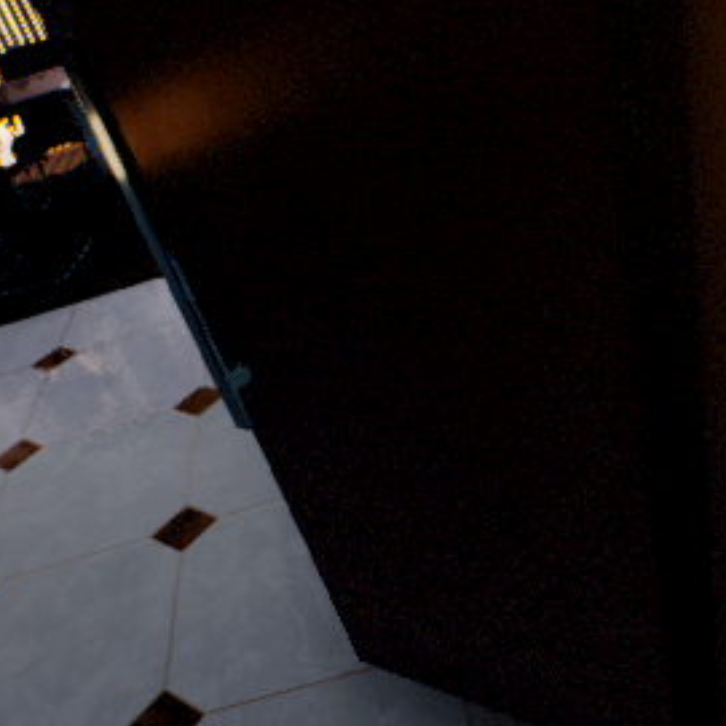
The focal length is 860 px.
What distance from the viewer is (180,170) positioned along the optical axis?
4.43 ft

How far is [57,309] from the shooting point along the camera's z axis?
456 centimetres

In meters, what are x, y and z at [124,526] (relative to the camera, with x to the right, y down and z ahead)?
(-0.77, 0.55, 2.81)

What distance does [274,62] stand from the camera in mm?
1128

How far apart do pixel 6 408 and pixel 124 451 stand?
871mm

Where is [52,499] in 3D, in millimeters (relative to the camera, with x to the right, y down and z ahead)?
(-1090, 506, 3067)

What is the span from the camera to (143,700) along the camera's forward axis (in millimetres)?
2143

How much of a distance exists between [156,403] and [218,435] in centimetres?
45

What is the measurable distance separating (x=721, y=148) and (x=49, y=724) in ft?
6.88

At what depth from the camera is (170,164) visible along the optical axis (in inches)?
53.4

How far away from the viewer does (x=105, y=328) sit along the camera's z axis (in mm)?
4187

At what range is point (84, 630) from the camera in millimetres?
2433

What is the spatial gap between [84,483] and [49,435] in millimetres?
466

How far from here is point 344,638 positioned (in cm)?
212

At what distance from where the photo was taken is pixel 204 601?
239 centimetres

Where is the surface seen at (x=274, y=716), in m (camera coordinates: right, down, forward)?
(-0.21, 0.86, 1.98)
